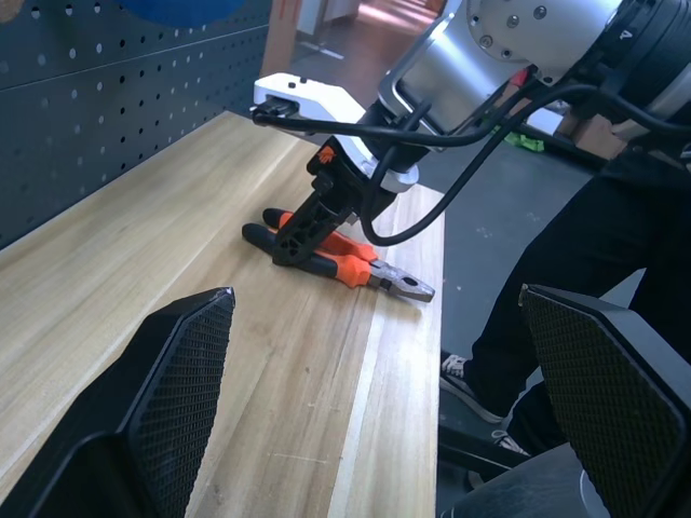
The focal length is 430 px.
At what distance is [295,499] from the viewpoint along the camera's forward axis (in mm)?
202

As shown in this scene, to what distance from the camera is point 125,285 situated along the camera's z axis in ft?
0.877

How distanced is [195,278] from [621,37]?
0.276 m

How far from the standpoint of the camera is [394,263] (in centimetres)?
38.0

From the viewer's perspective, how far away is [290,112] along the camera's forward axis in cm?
26.1

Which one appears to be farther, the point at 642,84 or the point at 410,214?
the point at 410,214

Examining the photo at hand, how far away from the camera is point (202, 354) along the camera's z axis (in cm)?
8.2

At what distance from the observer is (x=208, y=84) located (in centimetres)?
45.0

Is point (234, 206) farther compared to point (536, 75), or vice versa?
point (234, 206)

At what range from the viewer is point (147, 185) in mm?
354

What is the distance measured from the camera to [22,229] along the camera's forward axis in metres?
0.265

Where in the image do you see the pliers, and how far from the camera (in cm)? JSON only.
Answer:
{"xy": [405, 285], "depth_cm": 33.2}

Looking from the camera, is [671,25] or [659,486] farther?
[671,25]

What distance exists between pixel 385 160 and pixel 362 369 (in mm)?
132

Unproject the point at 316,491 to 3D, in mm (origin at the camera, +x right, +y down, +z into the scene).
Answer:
(-14, 112, 208)

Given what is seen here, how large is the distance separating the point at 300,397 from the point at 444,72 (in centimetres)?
19.8

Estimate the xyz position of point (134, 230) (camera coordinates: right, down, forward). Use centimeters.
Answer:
(-15.3, -2.5, 30.8)

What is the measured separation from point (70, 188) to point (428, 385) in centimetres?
28.2
